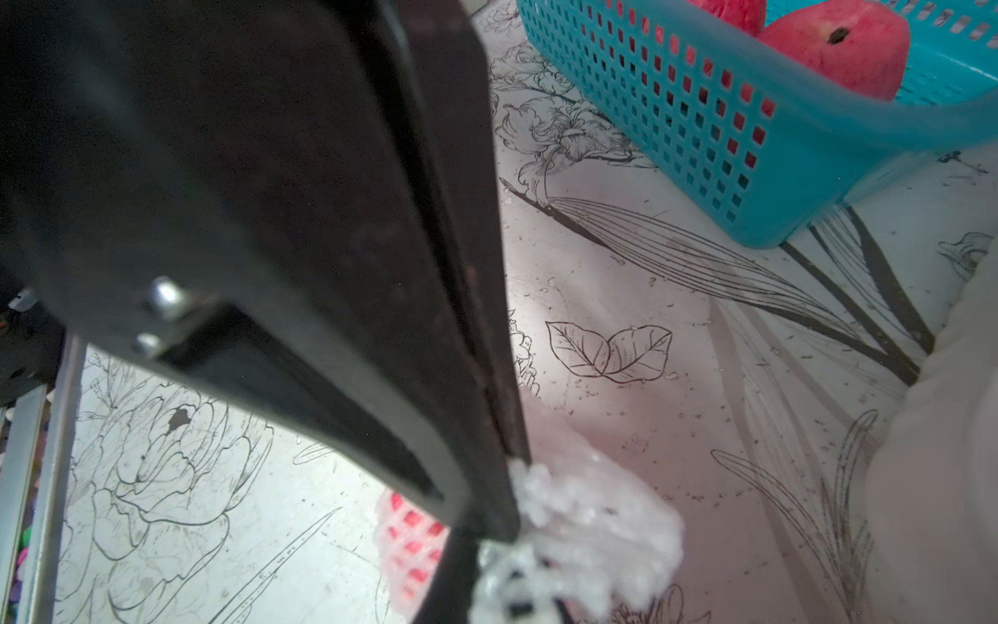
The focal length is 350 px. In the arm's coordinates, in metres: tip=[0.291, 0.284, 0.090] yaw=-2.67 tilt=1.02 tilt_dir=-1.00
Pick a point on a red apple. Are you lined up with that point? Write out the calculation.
Red apple: at (847, 40)
Where the gripper would land, going straight down: (520, 519)
Error right in the picture ≈ 0.163 m
Error up in the picture ≈ 0.174 m
Picture right, in the arm's axes = (cos(yaw), sin(yaw)) = (cos(-2.67), sin(-2.67)) = (-0.891, -0.454)
Picture up, in the arm's axes = (-sin(yaw), cos(yaw)) = (0.454, -0.891)
Move = error right · picture right + error up · picture up = 0.163 · (-0.891, -0.454) + 0.174 · (0.454, -0.891) = (-0.066, -0.229) m
Target = tip + move = (0.291, 0.284) + (-0.066, -0.229) = (0.225, 0.055) m
Distance to move = √((-0.066)² + (-0.229)²) = 0.238 m
Lined up (within 0.02 m)? 0.238 ≥ 0.02, so no
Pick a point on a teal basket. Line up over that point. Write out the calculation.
Teal basket: at (771, 144)
Where the gripper would land, going straight down: (520, 519)
Error right in the picture ≈ 0.111 m
Error up in the picture ≈ 0.119 m
Picture right, in the arm's axes = (cos(yaw), sin(yaw)) = (cos(-2.67), sin(-2.67)) = (-0.891, -0.454)
Picture up, in the arm's axes = (-sin(yaw), cos(yaw)) = (0.454, -0.891)
Move = error right · picture right + error up · picture up = 0.111 · (-0.891, -0.454) + 0.119 · (0.454, -0.891) = (-0.045, -0.156) m
Target = tip + move = (0.291, 0.284) + (-0.045, -0.156) = (0.246, 0.128) m
Distance to move = √((-0.045)² + (-0.156)²) = 0.162 m
Already lined up (within 0.02 m)? 0.162 ≥ 0.02, so no
